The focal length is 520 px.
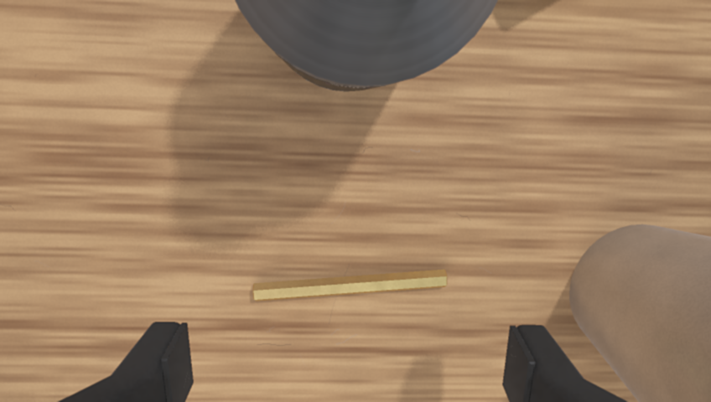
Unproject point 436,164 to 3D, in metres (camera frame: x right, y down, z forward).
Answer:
(0.033, -0.015, 0.213)

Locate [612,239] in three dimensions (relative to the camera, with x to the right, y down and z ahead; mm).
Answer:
(106, 16, 216)

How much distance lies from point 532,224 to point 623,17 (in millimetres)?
90

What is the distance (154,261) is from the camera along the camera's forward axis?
21.4 cm

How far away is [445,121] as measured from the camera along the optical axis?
0.210 metres

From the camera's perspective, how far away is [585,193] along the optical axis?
22.0cm

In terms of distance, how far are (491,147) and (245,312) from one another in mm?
124

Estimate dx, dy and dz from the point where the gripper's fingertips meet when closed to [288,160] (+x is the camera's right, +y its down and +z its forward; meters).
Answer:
(-0.025, -0.064, 0.048)

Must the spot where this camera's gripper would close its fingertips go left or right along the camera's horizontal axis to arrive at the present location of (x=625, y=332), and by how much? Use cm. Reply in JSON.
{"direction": "right", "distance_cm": 9.3}

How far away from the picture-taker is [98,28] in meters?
0.195

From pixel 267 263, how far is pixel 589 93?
14.9 centimetres

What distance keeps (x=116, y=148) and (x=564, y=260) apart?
0.190 m

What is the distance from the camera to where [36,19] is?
0.194 metres

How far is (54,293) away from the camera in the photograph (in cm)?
21.4

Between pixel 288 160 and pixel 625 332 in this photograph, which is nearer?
pixel 625 332

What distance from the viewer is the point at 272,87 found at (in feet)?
0.668

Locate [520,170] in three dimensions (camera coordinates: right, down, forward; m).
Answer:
(0.068, -0.013, 0.216)

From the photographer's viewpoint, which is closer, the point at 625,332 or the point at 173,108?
the point at 625,332

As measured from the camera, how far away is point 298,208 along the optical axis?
21.3 centimetres

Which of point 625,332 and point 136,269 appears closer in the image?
point 625,332

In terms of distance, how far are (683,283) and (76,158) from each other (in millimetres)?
219

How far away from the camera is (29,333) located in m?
0.216

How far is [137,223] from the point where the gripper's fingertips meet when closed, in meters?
0.106

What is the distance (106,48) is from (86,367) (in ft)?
0.432
